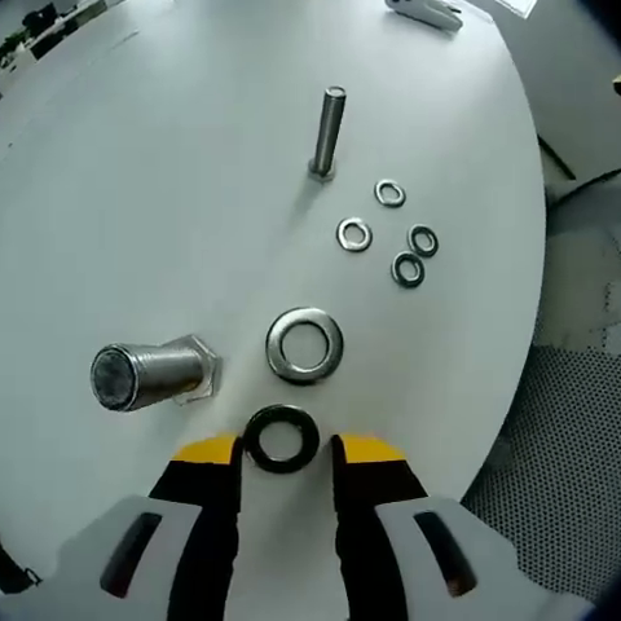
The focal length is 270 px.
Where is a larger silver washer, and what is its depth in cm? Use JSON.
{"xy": [295, 374], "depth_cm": 12.7}
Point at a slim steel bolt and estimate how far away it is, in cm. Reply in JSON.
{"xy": [321, 167], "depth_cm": 13.3}
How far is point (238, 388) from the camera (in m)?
0.128
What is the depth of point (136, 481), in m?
0.120
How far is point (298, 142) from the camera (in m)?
0.147
